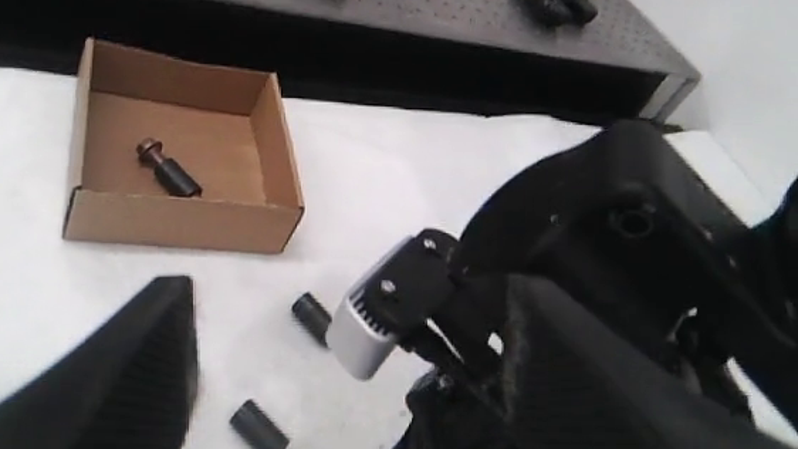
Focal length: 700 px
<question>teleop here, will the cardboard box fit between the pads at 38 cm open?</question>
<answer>Yes</answer>
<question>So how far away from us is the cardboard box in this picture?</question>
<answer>Around 46.7 cm</answer>
